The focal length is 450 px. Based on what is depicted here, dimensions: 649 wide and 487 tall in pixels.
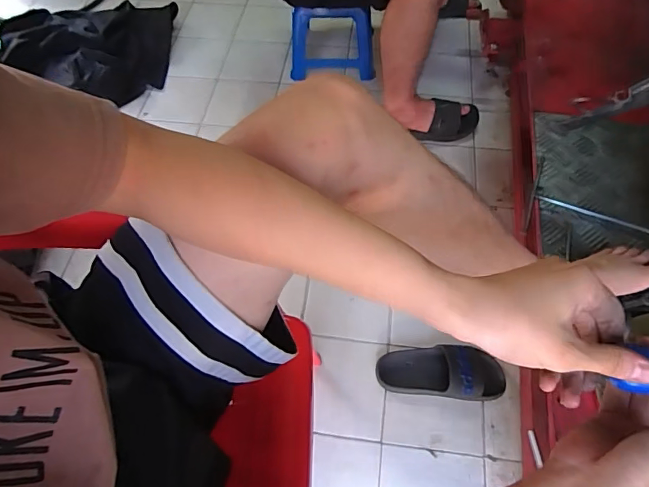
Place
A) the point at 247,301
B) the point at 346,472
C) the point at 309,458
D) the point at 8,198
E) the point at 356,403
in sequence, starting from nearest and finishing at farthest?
1. the point at 8,198
2. the point at 247,301
3. the point at 309,458
4. the point at 346,472
5. the point at 356,403

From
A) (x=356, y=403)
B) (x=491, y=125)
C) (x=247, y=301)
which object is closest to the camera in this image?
(x=247, y=301)

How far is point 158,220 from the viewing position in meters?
0.328

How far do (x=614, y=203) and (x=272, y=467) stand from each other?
0.697 meters

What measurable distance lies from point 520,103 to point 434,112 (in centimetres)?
29.5

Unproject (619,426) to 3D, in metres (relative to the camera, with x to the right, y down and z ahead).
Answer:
(0.209, 0.129, 0.313)

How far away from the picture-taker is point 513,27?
1.392m

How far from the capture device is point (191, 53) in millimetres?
1494

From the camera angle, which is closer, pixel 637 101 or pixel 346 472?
pixel 637 101

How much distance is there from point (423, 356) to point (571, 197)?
0.417 metres

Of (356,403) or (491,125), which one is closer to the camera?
(356,403)

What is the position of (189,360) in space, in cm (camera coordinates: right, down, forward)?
(-12.6, 10.9, 42.2)

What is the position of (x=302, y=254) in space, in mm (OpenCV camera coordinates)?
(-15, 8, 308)

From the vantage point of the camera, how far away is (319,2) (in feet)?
3.746

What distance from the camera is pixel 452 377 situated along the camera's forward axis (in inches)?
34.60

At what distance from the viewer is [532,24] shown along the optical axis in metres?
1.057

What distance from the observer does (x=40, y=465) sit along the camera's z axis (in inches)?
12.21

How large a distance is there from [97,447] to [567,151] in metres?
0.852

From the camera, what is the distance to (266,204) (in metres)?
0.300

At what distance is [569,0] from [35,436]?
1325mm

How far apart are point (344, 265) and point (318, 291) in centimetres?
70.0

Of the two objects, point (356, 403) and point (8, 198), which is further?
point (356, 403)

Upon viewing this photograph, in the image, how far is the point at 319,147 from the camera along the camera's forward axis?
343mm
